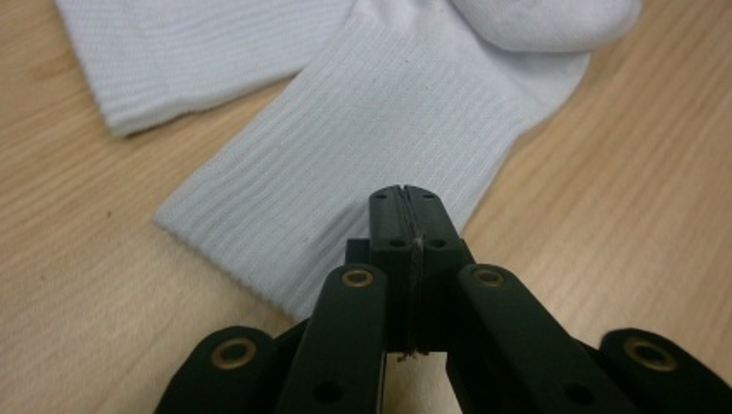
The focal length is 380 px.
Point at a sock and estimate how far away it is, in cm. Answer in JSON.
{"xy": [413, 100], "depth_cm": 13.1}
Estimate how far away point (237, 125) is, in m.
0.122
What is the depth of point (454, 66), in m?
0.138
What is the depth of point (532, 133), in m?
0.132
